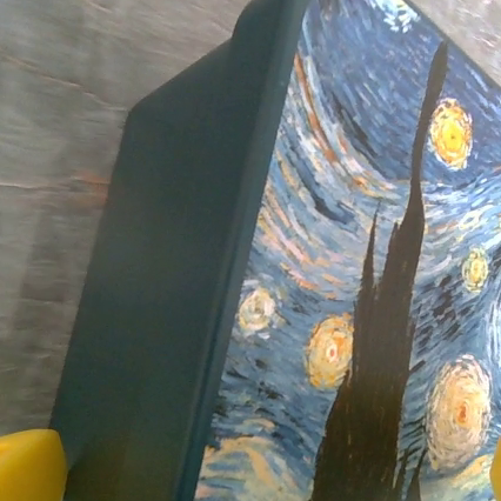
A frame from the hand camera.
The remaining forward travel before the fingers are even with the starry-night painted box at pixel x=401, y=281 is 0.7 cm.
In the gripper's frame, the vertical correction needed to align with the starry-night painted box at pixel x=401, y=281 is 3.5 cm up.
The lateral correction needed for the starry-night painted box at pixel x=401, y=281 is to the right.
